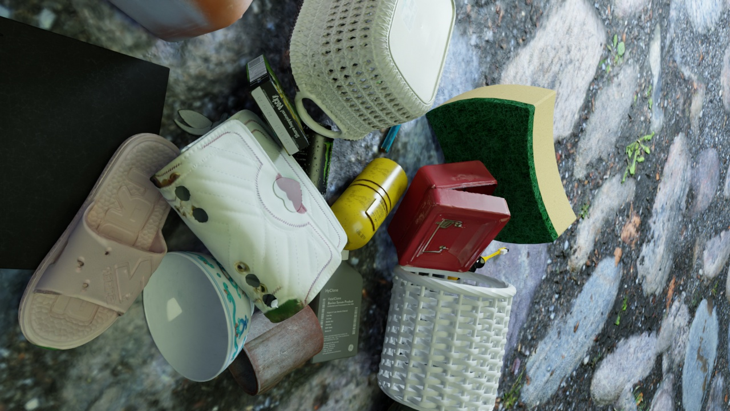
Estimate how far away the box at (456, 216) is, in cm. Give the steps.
Edge pixels: (392, 218), (510, 217)
Actual size ~ 17.9 cm
Size in pixels = sqrt((510 - 392)**2 + (218 - 217)**2) = 118 px
Focal length ~ 520 px
Depth = focal length * actual size / size in pixels = 520 * 17.9 / 118 = 78.9 cm
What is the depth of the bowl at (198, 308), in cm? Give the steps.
Edge pixels: (155, 270), (234, 359)
Actual size ~ 13.4 cm
Size in pixels = sqrt((234 - 155)**2 + (359 - 270)**2) = 119 px
Depth = focal length * actual size / size in pixels = 520 * 13.4 / 119 = 58.6 cm
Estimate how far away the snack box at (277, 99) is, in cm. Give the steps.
Edge pixels: (249, 61), (301, 150)
Actual size ~ 11.9 cm
Size in pixels = sqrt((301 - 249)**2 + (150 - 61)**2) = 103 px
Depth = focal length * actual size / size in pixels = 520 * 11.9 / 103 = 60.1 cm
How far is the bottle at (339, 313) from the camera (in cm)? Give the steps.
Edge pixels: (343, 251), (343, 358)
Actual size ~ 15.3 cm
Size in pixels = 358 - 251 = 107 px
Depth = focal length * actual size / size in pixels = 520 * 15.3 / 107 = 74.4 cm
